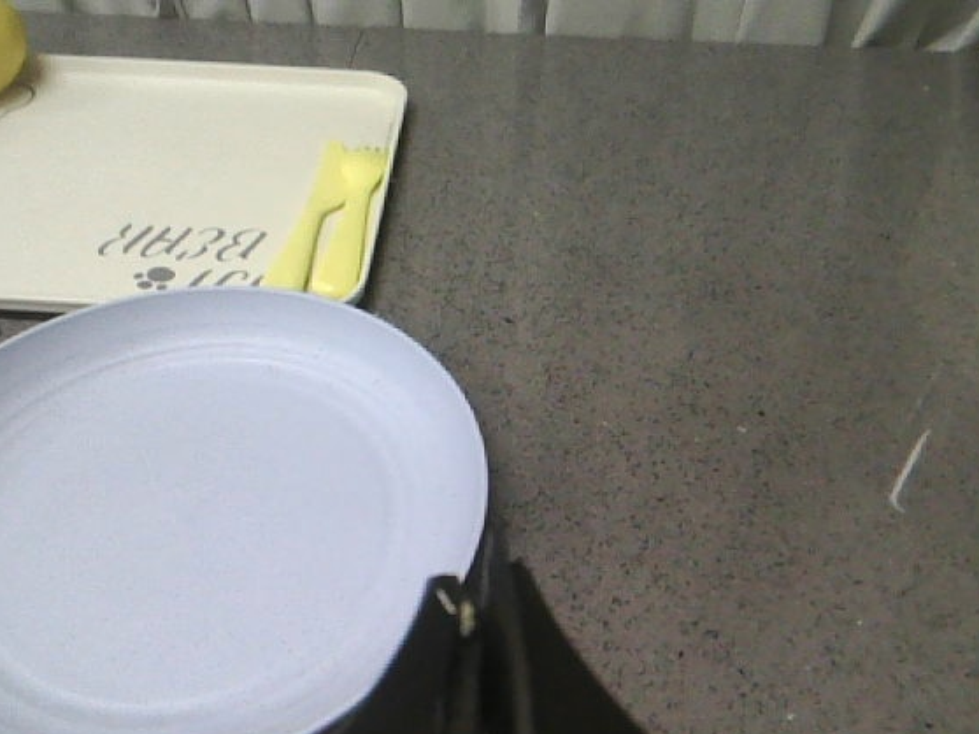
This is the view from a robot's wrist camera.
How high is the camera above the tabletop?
Around 27.3 centimeters.

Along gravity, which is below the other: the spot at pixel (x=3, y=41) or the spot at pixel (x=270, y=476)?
The spot at pixel (x=270, y=476).

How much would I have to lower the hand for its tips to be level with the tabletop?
Around 16.8 centimeters.

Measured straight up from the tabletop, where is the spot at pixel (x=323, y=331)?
Around 2.3 centimeters.

